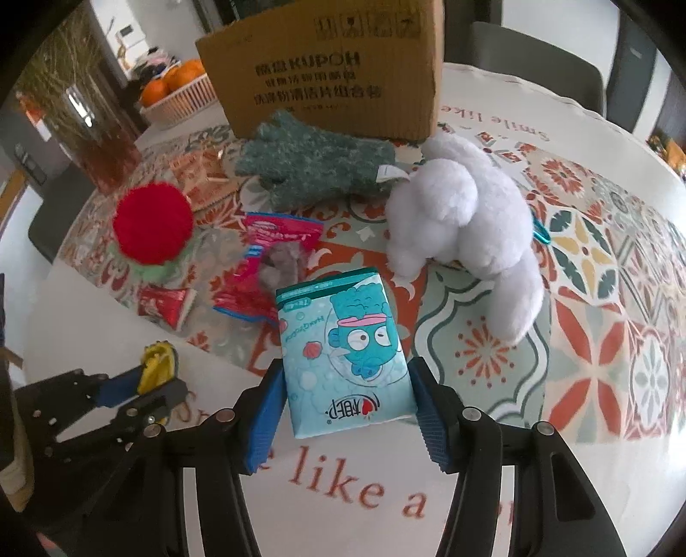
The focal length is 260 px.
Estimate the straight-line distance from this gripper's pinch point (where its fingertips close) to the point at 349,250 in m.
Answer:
0.082

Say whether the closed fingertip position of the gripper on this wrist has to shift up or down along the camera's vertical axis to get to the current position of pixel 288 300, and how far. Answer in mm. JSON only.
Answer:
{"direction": "up", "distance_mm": 34}

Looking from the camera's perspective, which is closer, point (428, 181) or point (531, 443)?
point (531, 443)

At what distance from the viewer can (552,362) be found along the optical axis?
0.125m

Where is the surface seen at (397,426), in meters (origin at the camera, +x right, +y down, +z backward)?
(0.027, 0.071, -0.128)

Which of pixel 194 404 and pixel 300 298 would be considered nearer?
pixel 300 298

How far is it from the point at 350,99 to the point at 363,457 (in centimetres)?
27.0

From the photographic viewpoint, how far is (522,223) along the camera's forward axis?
4.56 inches

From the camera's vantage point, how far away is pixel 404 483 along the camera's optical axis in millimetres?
114

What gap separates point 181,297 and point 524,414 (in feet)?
0.801

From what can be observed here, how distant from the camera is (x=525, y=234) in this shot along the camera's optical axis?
117mm

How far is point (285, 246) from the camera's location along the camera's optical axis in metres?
0.160

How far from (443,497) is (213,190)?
0.989 feet

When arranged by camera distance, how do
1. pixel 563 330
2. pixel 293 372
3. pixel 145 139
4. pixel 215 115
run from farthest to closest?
1. pixel 145 139
2. pixel 215 115
3. pixel 563 330
4. pixel 293 372

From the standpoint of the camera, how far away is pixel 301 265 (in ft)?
0.547

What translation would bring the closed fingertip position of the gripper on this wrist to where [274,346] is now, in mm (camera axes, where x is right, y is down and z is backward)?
(-46, -5, -28)

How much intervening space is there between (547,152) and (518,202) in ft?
0.626

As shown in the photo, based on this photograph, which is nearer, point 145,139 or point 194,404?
point 194,404

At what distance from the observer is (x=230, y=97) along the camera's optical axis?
0.203m

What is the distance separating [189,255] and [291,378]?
169 millimetres

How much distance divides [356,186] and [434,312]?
0.325 ft

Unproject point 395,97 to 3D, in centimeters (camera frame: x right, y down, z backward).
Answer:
(4.1, -16.6, -17.4)

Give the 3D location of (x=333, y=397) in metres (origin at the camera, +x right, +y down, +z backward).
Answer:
(-0.005, 0.040, -0.098)

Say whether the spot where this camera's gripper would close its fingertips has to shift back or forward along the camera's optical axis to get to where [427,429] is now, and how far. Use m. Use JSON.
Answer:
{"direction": "back", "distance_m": 0.046}

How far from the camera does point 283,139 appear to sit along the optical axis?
0.189 m

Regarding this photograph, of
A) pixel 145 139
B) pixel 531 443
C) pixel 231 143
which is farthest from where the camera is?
pixel 145 139

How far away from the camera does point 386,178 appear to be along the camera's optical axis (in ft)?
0.431
